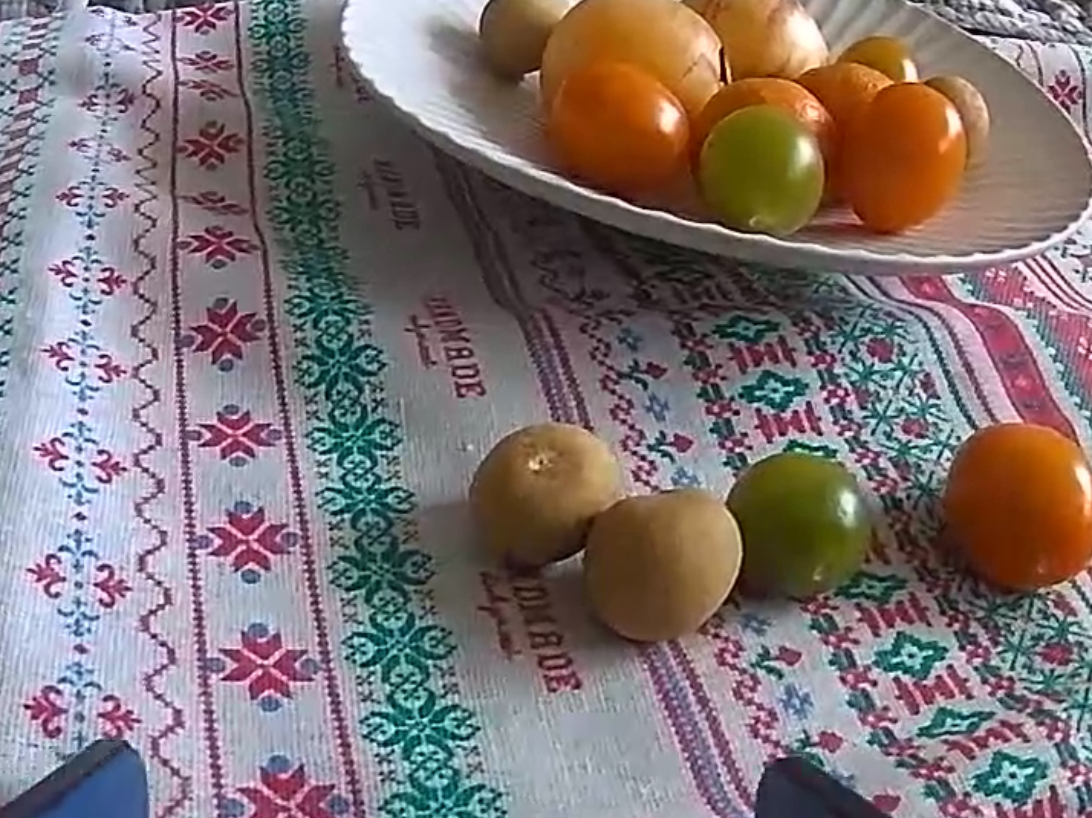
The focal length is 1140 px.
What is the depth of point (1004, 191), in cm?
27.2
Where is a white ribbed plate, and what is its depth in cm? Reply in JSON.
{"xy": [410, 17], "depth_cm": 30.2}
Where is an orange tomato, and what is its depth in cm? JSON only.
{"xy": [1022, 500], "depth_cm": 20.0}
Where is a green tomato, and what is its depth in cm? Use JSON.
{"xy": [802, 514], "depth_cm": 19.7}
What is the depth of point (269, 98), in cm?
32.4
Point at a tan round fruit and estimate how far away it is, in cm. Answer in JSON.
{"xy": [666, 555], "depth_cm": 18.7}
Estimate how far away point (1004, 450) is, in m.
0.20
